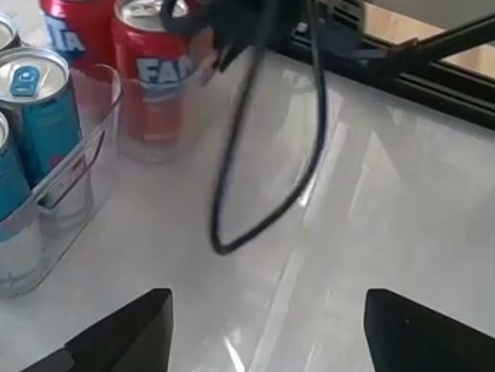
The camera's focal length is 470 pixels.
Shift needed to aim at the red can seen at (x=151, y=51), excluding any forward motion (cm)? 7.1 left / 6.1 up
How far ahead of the fingertips is the red can seen at (x=151, y=51), measured along the gripper's pointing direction (cm)? Just the number. 26.8
